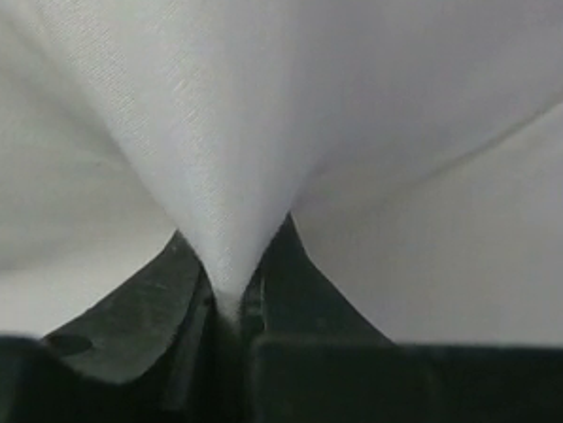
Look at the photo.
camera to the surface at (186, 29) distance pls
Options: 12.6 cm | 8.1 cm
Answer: 12.6 cm
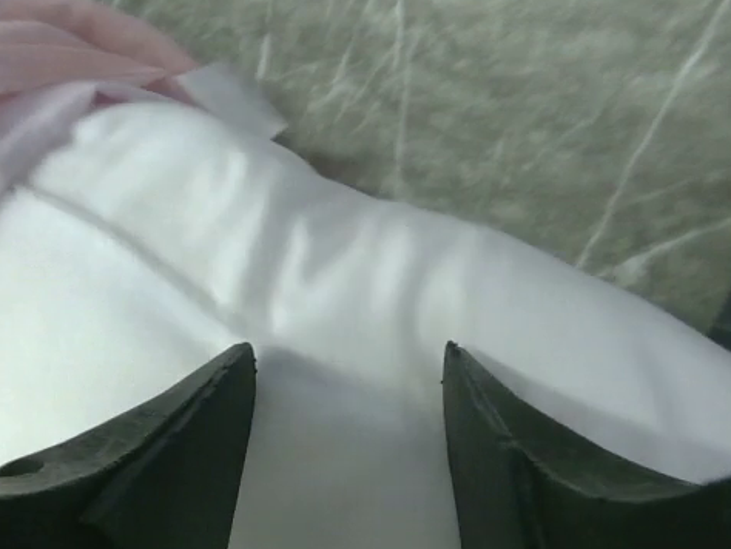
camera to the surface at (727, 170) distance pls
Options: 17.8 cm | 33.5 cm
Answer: 33.5 cm
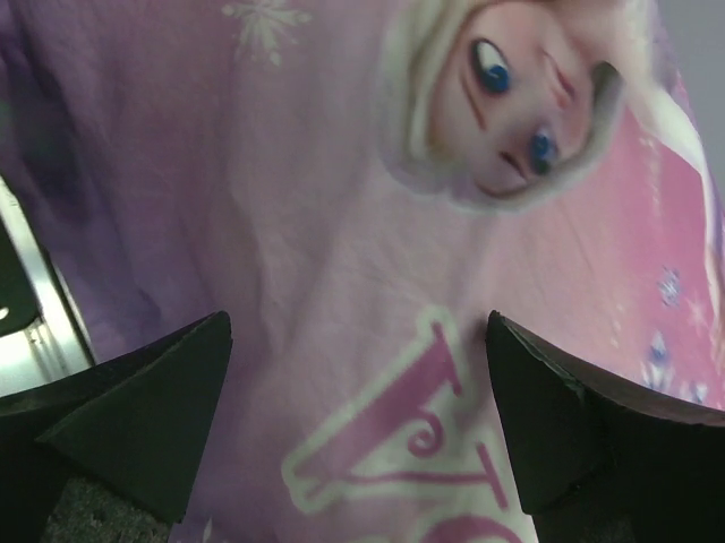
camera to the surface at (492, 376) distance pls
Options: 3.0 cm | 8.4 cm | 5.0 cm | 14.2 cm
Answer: 14.2 cm
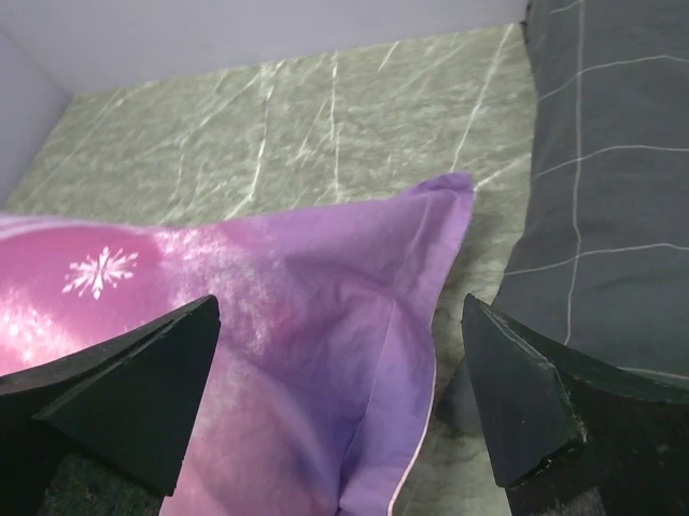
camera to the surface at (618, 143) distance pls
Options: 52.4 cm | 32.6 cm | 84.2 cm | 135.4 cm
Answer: 32.6 cm
